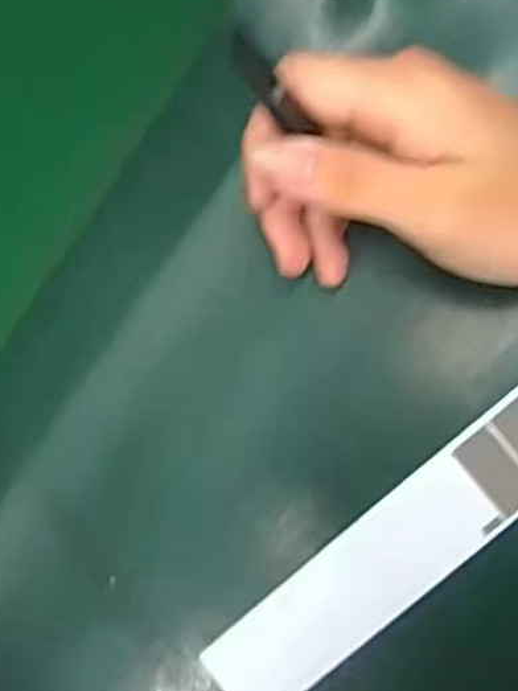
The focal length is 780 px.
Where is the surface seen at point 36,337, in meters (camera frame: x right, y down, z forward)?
(-0.099, 0.000, 0.380)

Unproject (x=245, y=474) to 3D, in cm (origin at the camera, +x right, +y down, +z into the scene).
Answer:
(-0.7, 6.0, 36.1)

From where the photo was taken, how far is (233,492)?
1.188ft

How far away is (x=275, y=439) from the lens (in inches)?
14.06

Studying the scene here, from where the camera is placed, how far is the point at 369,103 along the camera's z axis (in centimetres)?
28.5

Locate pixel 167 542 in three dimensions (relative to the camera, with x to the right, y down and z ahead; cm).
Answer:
(-4.4, 9.4, 36.8)

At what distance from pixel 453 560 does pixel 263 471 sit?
0.10m

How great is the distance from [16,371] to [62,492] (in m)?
0.06

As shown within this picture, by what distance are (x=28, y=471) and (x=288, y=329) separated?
140 mm

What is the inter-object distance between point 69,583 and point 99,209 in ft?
0.56

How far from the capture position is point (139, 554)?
36.9cm

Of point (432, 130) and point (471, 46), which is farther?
point (471, 46)

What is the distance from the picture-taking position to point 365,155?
28.7cm

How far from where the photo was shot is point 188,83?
37.5 cm

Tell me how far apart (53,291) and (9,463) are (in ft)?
0.27

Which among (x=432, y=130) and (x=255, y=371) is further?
(x=255, y=371)

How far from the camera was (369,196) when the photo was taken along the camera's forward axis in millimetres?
289

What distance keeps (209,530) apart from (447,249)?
6.68 inches

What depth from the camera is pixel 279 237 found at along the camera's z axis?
330 millimetres

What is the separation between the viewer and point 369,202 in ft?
0.95
